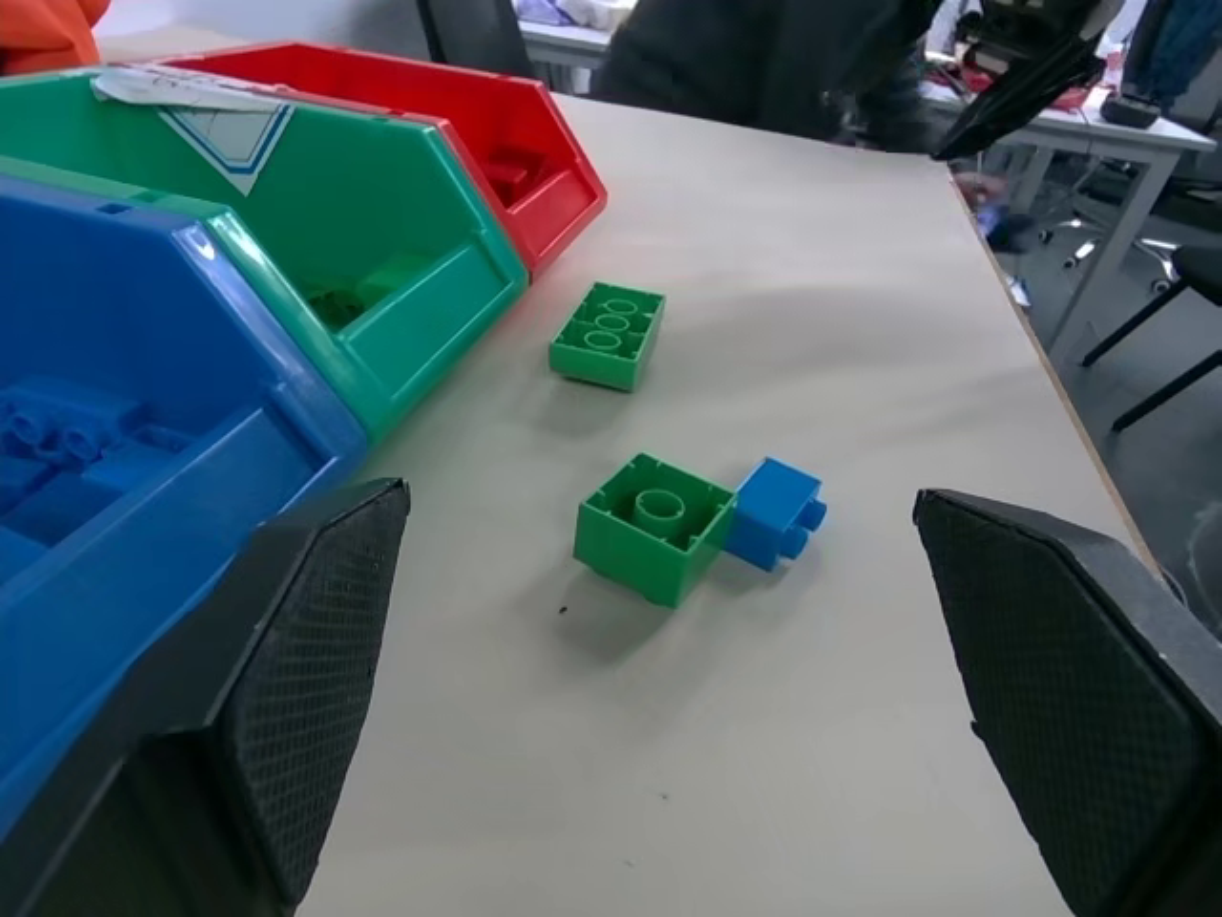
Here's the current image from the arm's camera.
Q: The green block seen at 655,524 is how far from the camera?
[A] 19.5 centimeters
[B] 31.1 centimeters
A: A
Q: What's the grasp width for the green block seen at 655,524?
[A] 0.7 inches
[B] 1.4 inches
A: B
